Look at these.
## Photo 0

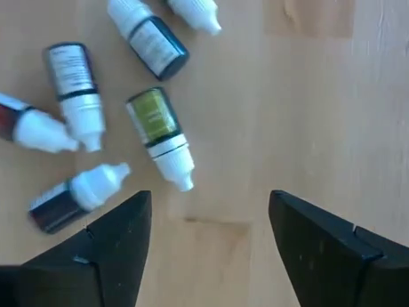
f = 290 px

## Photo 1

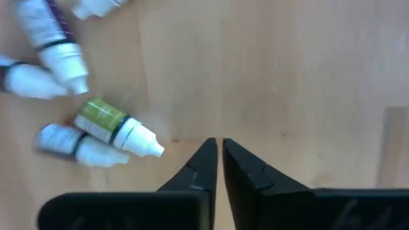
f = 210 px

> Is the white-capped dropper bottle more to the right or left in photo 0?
left
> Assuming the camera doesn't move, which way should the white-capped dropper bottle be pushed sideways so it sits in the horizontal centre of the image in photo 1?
right
